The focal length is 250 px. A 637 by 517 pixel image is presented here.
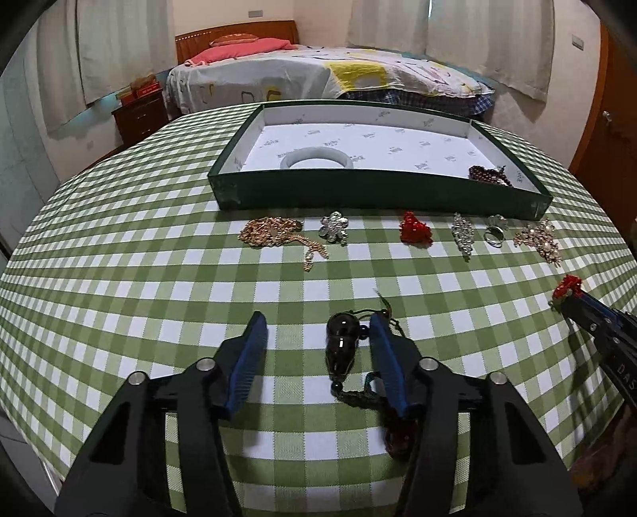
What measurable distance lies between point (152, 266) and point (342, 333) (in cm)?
14.6

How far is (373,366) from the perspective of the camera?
0.370 feet

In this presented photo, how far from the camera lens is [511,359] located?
0.11m

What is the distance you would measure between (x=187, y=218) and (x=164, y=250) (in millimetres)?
38

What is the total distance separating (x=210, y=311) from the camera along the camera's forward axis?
5.24 inches

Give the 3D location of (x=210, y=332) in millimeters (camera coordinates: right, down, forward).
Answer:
(-61, 43, 125)

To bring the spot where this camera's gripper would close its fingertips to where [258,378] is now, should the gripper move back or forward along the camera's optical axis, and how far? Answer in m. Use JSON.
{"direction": "back", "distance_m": 0.021}

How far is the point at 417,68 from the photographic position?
2.589 feet

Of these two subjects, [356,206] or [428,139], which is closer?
[356,206]

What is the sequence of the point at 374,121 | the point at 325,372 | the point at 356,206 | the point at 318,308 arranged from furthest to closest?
1. the point at 374,121
2. the point at 356,206
3. the point at 318,308
4. the point at 325,372

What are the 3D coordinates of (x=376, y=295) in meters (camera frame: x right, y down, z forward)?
(0.034, 0.023, 0.140)

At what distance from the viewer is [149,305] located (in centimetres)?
13.3

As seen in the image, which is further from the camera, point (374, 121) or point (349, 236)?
point (374, 121)

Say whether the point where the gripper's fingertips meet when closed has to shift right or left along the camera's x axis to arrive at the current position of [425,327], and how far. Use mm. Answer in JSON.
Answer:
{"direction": "right", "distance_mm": 61}

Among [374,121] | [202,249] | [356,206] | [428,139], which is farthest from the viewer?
[374,121]

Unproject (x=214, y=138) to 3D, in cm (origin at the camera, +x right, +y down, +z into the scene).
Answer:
(-15.2, -17.2, 30.7)

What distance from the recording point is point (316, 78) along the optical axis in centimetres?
49.0

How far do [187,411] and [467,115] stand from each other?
1586mm

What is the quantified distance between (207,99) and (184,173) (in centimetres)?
117.1

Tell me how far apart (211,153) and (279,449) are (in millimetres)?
311

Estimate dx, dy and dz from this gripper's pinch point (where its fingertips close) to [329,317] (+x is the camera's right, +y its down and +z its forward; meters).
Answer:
(0.006, -0.001, 0.001)

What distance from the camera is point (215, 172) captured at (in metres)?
0.18

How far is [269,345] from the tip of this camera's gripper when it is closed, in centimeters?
2.9

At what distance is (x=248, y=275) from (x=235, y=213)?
0.215 feet

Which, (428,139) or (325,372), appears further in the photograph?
(428,139)

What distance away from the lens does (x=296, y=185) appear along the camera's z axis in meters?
0.17

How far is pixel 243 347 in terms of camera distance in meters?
0.09
